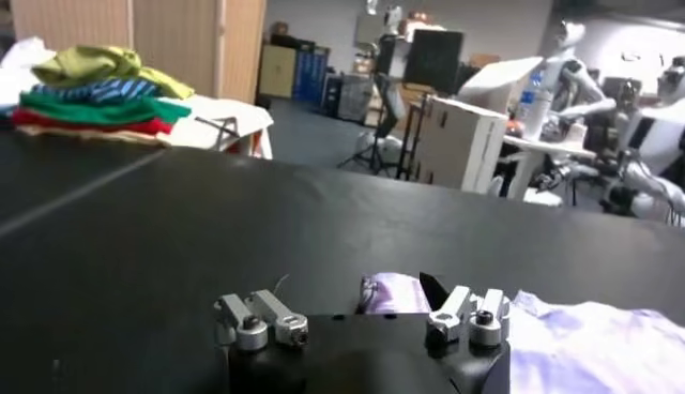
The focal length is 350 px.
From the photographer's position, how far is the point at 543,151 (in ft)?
4.668

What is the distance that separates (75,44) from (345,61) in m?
5.732

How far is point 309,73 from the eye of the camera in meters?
7.252

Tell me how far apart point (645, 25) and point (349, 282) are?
7.800 metres

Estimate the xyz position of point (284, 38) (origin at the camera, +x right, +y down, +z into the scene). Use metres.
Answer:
(-1.199, -3.240, 7.111)

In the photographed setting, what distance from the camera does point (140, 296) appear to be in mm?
255

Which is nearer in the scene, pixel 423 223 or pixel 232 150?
pixel 423 223

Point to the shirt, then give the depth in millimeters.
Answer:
[583,349], 220 millimeters

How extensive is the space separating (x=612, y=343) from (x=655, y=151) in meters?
2.016

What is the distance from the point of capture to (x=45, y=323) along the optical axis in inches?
8.58

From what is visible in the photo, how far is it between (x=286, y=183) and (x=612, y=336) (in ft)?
1.325

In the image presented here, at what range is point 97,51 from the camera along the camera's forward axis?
0.623 meters

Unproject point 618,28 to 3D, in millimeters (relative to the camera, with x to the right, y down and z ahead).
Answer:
(4525, -2783, 5727)

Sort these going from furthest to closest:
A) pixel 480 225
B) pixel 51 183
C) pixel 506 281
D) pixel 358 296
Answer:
pixel 480 225 > pixel 51 183 > pixel 506 281 > pixel 358 296

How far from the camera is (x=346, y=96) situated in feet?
20.939

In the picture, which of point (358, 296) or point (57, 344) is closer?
point (57, 344)

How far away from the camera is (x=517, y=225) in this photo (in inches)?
20.01

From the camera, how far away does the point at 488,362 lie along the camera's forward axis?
14.8 cm
